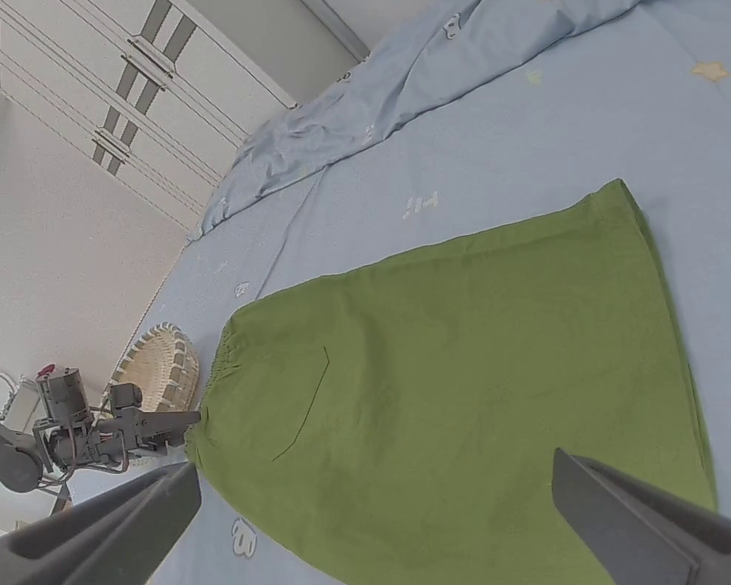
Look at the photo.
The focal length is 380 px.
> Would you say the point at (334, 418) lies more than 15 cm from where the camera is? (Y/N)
Y
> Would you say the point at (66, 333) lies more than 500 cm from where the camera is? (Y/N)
N
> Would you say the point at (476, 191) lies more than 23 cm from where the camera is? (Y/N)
Y
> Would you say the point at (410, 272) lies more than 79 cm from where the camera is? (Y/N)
N
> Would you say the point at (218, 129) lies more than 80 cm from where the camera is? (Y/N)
Y
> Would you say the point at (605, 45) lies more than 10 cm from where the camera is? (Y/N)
Y
